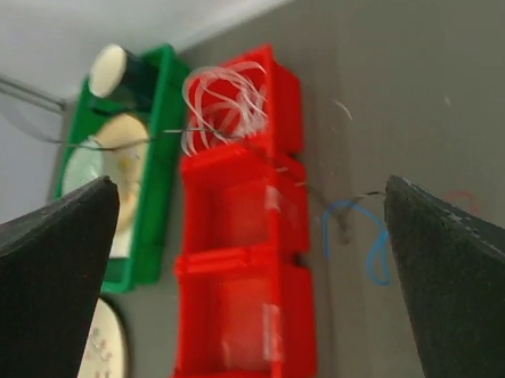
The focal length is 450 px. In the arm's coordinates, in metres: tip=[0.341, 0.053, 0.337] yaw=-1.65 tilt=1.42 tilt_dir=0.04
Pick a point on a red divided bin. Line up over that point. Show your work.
Red divided bin: pixel (247, 322)
Going straight down, the gripper lands at: (486, 296)
Offset right in the picture ≈ -0.257 m
Offset up in the picture ≈ -0.005 m
Picture right, in the arm's axes = (cos(yaw), sin(yaw)) = (cos(-1.65), sin(-1.65)) = (-0.079, -0.997)
Picture up, in the arm's axes = (-sin(yaw), cos(yaw)) = (0.997, -0.079)
Move = offset right · picture right + offset up · picture up = -0.257 · (-0.079, -0.997) + (-0.005) · (0.997, -0.079) = (0.015, 0.257) m
Target = tip + move = (0.341, 0.053) + (0.015, 0.257) = (0.356, 0.310) m
Distance to move = √(0.015² + 0.257²) = 0.257 m
Lined up before moving (within 0.02 m)? 0.257 ≥ 0.02, so no
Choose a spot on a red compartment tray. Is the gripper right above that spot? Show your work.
Red compartment tray: pixel (245, 199)
Going straight down, the gripper lands at: (486, 296)
Offset right in the picture ≈ -0.256 m
Offset up in the picture ≈ 0.139 m
Picture right, in the arm's axes = (cos(yaw), sin(yaw)) = (cos(-1.65), sin(-1.65)) = (-0.079, -0.997)
Picture up, in the arm's axes = (-sin(yaw), cos(yaw)) = (0.997, -0.079)
Move = offset right · picture right + offset up · picture up = -0.256 · (-0.079, -0.997) + 0.139 · (0.997, -0.079) = (0.159, 0.244) m
Target = tip + move = (0.341, 0.053) + (0.159, 0.244) = (0.500, 0.297) m
Distance to move = √(0.159² + 0.244²) = 0.291 m
Lined up (within 0.02 m)? 0.291 ≥ 0.02, so no
